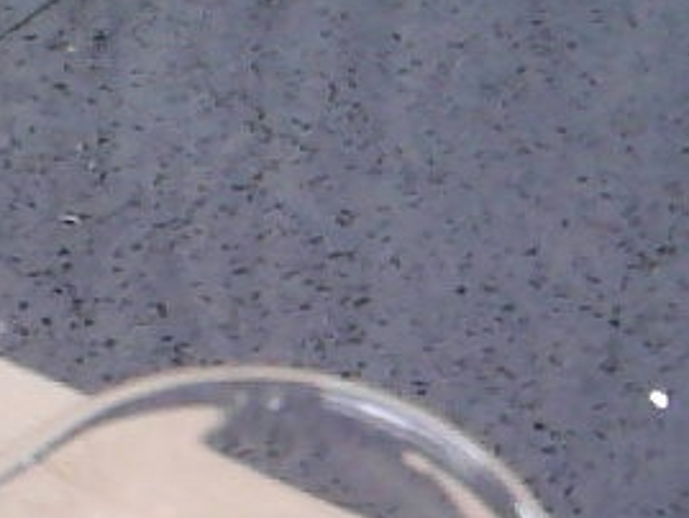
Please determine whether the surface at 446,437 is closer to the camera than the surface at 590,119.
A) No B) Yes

B)

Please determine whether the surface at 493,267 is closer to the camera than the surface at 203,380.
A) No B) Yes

A)

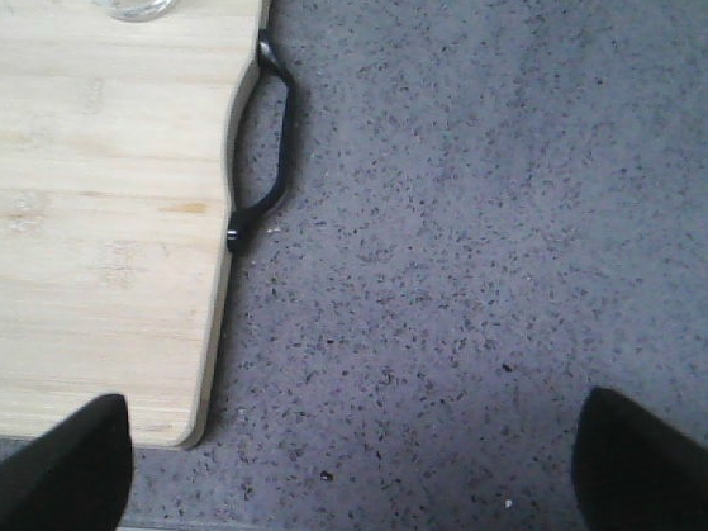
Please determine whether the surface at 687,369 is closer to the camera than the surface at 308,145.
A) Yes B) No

A)

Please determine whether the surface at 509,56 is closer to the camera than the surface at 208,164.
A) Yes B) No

B)

